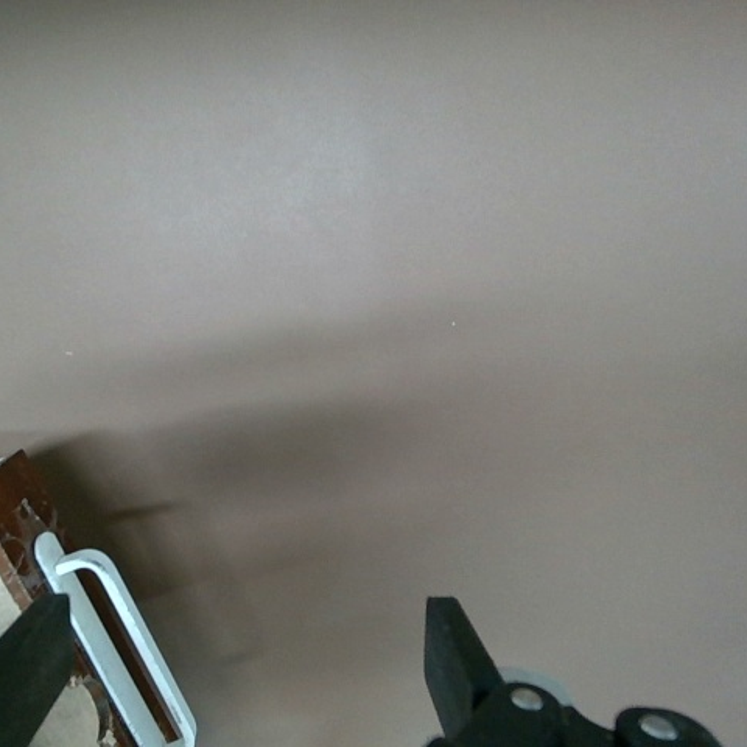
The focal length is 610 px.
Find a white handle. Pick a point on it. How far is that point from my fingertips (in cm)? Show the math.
Where the fingertips would meet: pixel (243, 575), depth ≈ 16.3 cm
White handle: pixel (59, 567), depth ≈ 38.7 cm
Ahead = object depth - fingertip depth = 38.7 - 16.3 = 22.4 cm
Right of the fingertips ≈ -13.5 cm
Down from the fingertips ≈ 6.6 cm
Straight-line distance = √(ahead² + right² + down²) = √(22.4² + (-13.5)² + 6.6²) = 27.0 cm
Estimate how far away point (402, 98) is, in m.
0.472
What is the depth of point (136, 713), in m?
0.411
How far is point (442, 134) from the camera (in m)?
0.478
